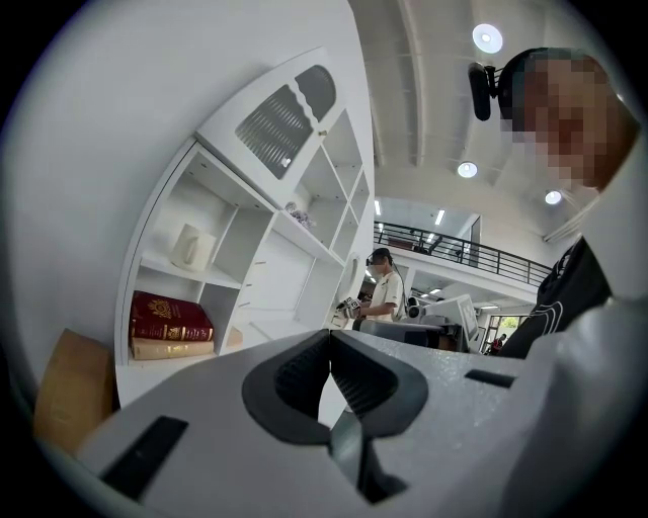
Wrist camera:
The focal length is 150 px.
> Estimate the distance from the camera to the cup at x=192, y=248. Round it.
26 centimetres
